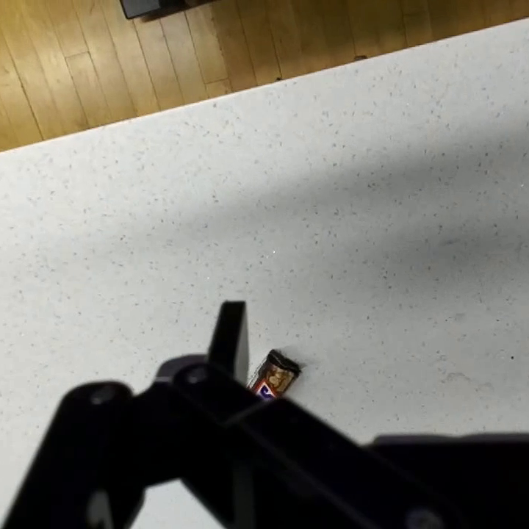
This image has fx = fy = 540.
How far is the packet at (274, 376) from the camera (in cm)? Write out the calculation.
Real size ≈ 3.2 cm
Opposite edges: (259, 366), (289, 387)
Size in the image = √((289 − 259)² + (387 − 366)²) = 37 px
Depth = focal length × real size ÷ size in the image = 540 × 3.2 ÷ 37 = 46.7 cm
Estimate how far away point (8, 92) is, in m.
1.289
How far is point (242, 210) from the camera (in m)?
0.444
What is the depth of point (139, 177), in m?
0.434
